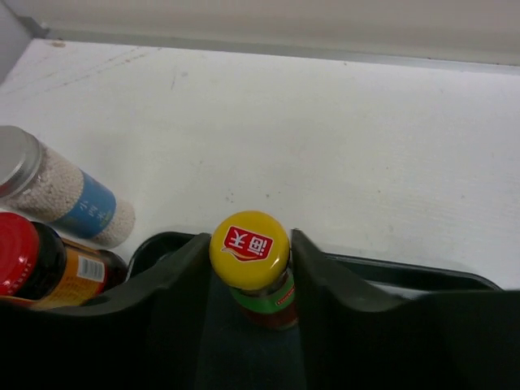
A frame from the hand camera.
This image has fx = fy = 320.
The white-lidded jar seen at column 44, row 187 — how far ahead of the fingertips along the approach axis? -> 0.08 m.
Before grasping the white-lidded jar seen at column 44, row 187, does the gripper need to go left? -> Yes.
